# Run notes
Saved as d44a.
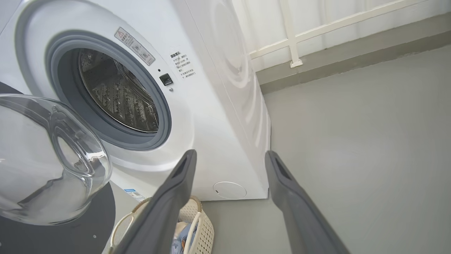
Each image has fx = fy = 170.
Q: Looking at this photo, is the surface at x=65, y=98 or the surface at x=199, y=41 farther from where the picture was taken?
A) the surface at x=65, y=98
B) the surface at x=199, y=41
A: A
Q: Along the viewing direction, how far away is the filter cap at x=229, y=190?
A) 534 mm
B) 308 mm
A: A
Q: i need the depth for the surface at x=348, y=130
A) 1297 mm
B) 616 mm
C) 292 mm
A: B
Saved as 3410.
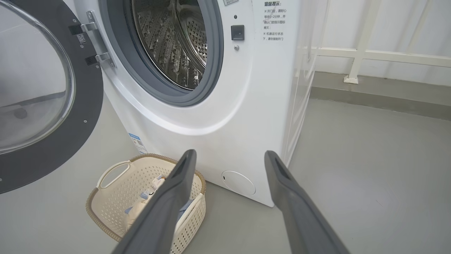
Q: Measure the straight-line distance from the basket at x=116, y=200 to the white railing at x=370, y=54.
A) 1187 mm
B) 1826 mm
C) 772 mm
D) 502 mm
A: A
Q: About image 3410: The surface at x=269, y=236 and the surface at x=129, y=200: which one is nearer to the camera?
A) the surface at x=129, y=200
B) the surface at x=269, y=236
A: B
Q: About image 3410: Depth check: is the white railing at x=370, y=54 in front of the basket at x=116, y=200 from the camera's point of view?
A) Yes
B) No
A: B
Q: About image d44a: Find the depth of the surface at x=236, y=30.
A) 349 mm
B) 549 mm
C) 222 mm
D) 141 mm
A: B
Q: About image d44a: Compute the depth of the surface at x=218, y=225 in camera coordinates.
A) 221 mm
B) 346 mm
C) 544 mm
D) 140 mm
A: C
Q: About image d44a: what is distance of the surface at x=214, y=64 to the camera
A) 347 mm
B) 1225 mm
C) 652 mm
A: A
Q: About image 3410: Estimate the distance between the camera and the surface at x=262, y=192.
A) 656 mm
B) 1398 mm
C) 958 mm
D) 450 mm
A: D
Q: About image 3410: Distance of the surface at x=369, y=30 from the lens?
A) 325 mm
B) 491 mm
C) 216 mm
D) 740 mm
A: D
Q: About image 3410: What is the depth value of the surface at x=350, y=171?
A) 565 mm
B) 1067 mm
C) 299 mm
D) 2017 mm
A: A
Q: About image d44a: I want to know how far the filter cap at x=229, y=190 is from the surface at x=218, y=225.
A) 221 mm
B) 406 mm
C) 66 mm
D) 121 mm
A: D
